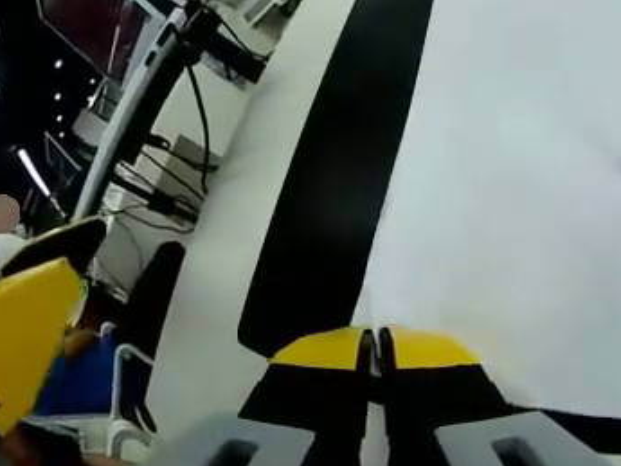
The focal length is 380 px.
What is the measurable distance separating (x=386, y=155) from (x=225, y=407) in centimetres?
17.3

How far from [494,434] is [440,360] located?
0.034 m

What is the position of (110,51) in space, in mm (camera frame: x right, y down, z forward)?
(-298, -240, 446)

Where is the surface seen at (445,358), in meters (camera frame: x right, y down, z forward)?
(0.034, 0.034, 0.092)

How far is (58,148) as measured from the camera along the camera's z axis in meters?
1.068

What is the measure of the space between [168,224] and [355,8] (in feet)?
5.157

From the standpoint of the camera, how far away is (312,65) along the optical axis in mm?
322

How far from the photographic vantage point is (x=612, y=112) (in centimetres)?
8.3

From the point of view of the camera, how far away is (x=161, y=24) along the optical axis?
0.313 meters

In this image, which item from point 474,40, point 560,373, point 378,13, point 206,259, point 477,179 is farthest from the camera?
point 206,259

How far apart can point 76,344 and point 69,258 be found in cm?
137.5

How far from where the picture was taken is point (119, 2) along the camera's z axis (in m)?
0.309

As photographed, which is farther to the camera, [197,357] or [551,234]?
[197,357]

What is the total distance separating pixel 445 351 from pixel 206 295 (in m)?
0.239

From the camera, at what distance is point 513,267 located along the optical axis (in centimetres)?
10.0

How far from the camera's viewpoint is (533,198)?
0.101 meters

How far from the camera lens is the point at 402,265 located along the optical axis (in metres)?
0.140

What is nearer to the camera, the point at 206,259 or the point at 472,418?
the point at 472,418

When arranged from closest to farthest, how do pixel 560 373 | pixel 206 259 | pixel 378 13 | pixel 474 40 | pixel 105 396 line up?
pixel 560 373, pixel 474 40, pixel 378 13, pixel 206 259, pixel 105 396

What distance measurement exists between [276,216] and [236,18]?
3.275 meters

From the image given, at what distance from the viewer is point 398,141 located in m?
0.173

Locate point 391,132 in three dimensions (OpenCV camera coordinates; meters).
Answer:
(0.040, -0.050, 0.181)

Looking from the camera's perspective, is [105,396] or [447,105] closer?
[447,105]
